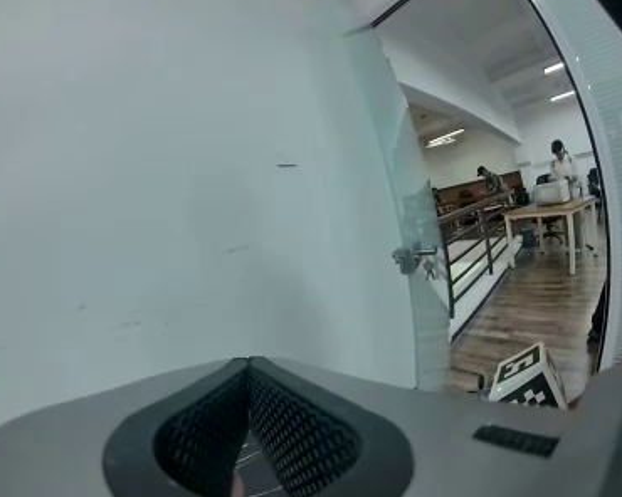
checking depth order, the spot at 350,79 or the spot at 177,49 nearer the camera?
Answer: The spot at 177,49.
The spot at 180,118 is how far from the spot at 177,49?
Answer: 29.2 centimeters.
Is the spot at 456,62 more in the foreground than the spot at 180,118?
Answer: No.
So how far away from us is the spot at 395,274 in this picture?
Answer: 136.9 centimeters.
If I'm looking through this camera, how far away is the spot at 219,71?
Answer: 77.0 centimeters.
What distance is the spot at 214,350 from the camera at?
Answer: 75.0 centimeters.
Please determine how far apart the spot at 214,350 and the spot at 219,71 are.
Answer: 99.6 centimeters.
